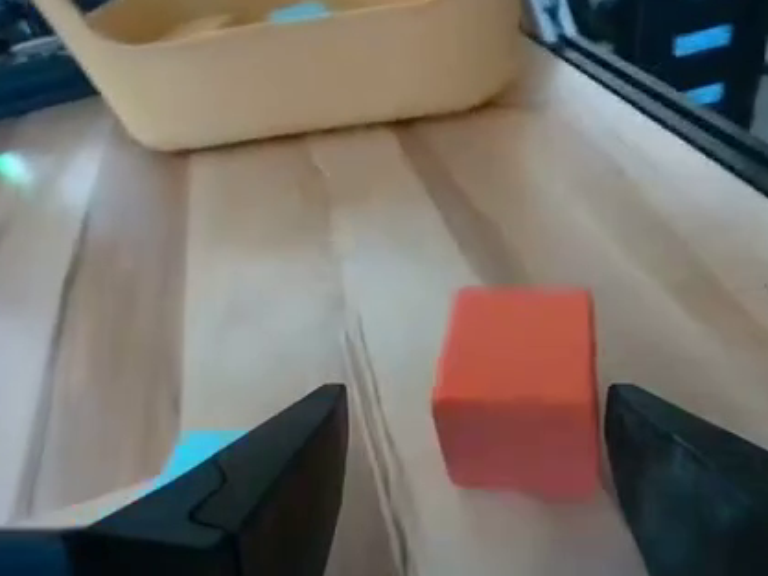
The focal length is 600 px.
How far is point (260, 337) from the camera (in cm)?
17.0
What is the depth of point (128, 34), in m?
0.30
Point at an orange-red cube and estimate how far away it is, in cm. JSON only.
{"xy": [518, 413], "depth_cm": 10.5}
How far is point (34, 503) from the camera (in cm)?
13.9
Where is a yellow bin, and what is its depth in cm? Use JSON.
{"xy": [299, 50], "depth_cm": 23.4}
